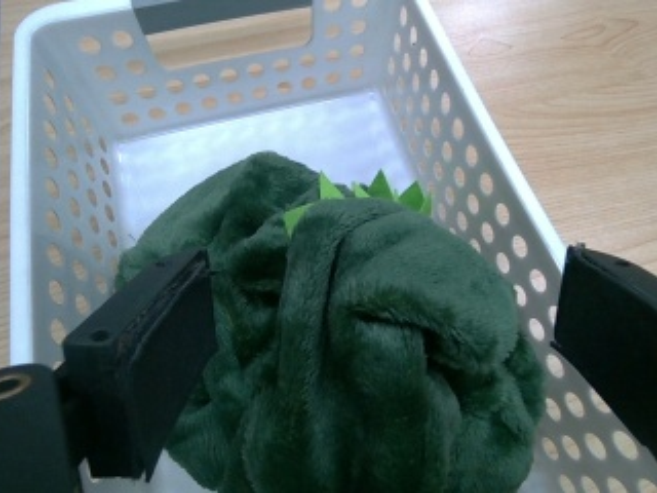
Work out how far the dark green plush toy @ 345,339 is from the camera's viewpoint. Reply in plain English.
The dark green plush toy @ 345,339 sits about 0.107 meters away.
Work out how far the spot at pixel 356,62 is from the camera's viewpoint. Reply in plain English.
The spot at pixel 356,62 sits about 0.245 meters away.
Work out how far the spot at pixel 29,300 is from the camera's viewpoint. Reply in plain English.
The spot at pixel 29,300 sits about 0.136 meters away.
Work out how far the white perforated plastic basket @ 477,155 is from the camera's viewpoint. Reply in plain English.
The white perforated plastic basket @ 477,155 sits about 0.174 meters away.
